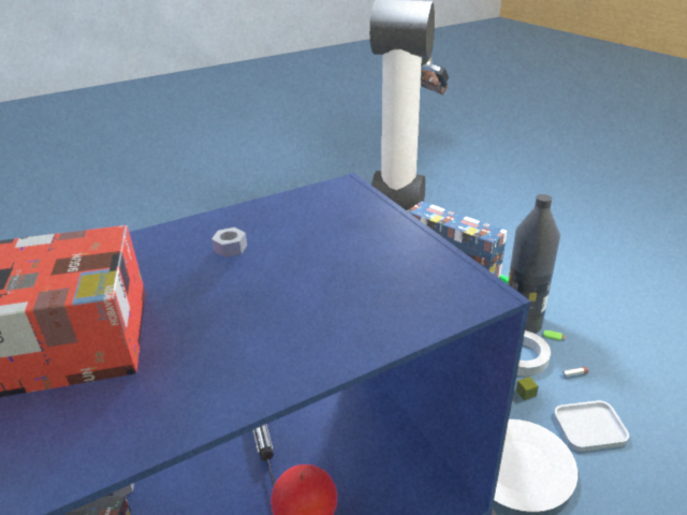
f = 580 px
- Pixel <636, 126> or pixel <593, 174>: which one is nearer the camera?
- pixel <593, 174>
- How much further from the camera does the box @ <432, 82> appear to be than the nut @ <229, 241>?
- about 1155mm
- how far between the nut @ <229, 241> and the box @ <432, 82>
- about 1305mm
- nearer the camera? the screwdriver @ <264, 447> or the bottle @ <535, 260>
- the screwdriver
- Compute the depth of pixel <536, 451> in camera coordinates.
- about 985mm
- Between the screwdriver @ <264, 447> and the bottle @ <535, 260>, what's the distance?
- about 697mm
